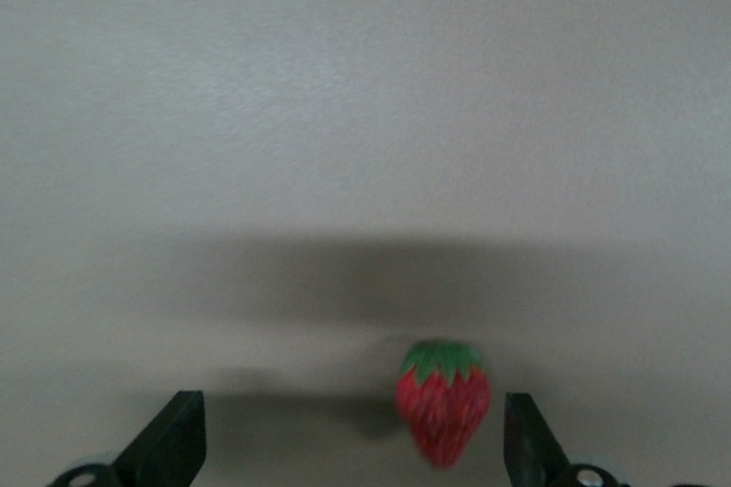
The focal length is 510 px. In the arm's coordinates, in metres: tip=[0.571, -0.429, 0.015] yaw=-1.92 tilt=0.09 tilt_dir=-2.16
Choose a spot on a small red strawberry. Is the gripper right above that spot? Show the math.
Small red strawberry: at (443, 393)
Spot straight below the gripper: (354, 376)
Offset right in the picture ~ 0.028 m
Offset up in the picture ~ 0.002 m
Picture right, in the arm's axes = (cos(yaw), sin(yaw)) = (cos(-1.92), sin(-1.92)) = (-0.342, -0.940)
Picture up, in the arm's axes = (-sin(yaw), cos(yaw)) = (0.940, -0.342)
Move = offset right * picture right + offset up * picture up = 0.028 * (-0.342, -0.940) + 0.002 * (0.940, -0.342) = (-0.008, -0.027) m
Goal = tip + move = (0.571, -0.429) + (-0.008, -0.027) = (0.563, -0.456) m
Distance to move = sqrt((-0.008)**2 + (-0.027)**2) = 0.028 m
Lined up (within 0.02 m)? 0.028 >= 0.02, so no
